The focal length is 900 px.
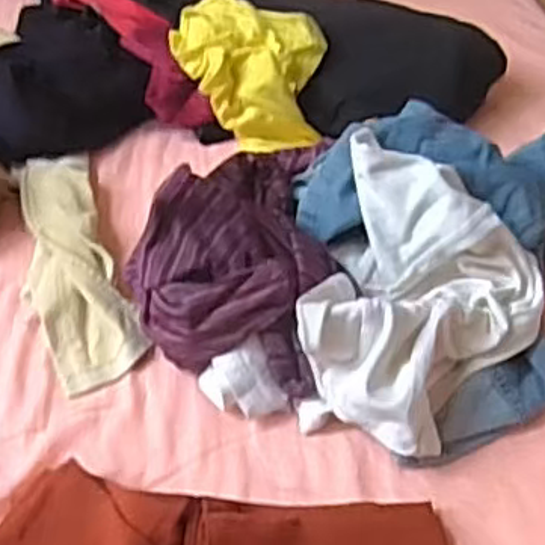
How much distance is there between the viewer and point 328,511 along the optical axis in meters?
0.635

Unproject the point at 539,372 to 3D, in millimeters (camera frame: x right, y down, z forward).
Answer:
(220, 82, 735)

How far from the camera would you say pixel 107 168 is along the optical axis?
95.3 cm

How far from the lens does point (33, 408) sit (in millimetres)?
729

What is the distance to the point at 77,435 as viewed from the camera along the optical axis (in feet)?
2.321

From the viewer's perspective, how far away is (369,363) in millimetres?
677

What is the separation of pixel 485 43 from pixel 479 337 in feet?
1.508

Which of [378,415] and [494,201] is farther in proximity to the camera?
[494,201]

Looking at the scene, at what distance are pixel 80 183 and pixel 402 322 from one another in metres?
0.366

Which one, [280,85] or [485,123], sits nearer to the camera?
[280,85]

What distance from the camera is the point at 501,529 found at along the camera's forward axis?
2.157ft

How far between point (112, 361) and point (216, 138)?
12.82 inches

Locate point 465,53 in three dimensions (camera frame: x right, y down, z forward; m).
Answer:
(0.221, -0.250, 1.011)

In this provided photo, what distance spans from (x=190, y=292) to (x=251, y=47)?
1.213 feet

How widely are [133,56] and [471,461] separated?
1.925ft

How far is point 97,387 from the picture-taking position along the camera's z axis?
2.441ft

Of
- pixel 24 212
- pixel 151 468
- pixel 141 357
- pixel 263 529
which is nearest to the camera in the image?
pixel 263 529

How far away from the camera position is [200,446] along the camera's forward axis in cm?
70.2

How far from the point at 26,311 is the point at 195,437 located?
0.200m

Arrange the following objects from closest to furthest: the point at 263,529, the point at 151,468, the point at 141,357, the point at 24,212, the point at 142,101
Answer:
the point at 263,529, the point at 151,468, the point at 141,357, the point at 24,212, the point at 142,101

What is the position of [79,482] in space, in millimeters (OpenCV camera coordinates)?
(-138, 150, 662)

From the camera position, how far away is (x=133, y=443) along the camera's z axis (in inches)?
27.67

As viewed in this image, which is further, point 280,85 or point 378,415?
point 280,85
